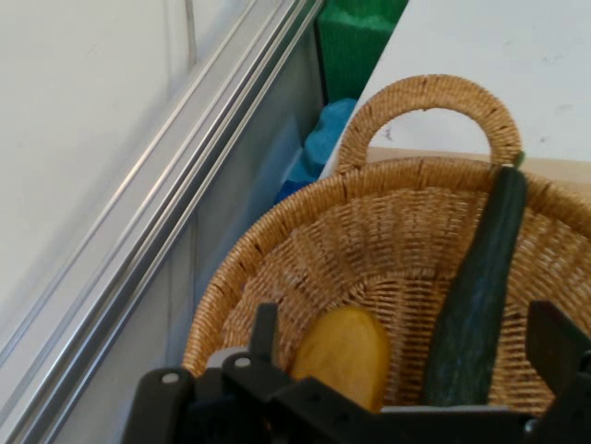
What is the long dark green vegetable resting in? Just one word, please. Basket
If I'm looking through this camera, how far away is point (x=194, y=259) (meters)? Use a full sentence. The range from the camera to point (x=194, y=259) is 0.69 meters.
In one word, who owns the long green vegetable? Unknown
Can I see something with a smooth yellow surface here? Yes, there is a rounded yellow item near the bottom of the view.
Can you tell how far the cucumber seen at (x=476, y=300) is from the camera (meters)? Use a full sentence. Looking through the camera, the cucumber seen at (x=476, y=300) is about 0.29 meters away.
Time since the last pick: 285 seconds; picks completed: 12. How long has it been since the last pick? 285 seconds
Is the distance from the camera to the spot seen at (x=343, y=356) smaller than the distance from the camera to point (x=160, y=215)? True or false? True
